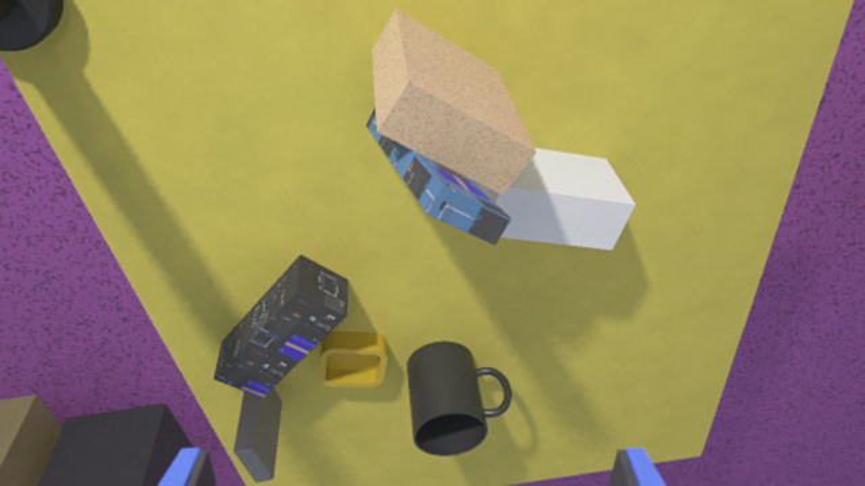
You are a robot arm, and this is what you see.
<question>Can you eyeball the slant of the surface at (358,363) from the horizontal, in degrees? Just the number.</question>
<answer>2</answer>
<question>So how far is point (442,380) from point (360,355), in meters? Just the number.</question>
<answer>0.107</answer>
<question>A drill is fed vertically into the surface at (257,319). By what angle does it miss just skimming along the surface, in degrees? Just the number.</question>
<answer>0</answer>
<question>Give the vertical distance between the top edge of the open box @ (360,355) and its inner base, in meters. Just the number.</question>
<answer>0.020</answer>
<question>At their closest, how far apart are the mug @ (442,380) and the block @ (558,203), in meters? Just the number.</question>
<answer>0.222</answer>
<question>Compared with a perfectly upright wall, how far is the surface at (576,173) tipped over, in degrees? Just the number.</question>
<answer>0</answer>
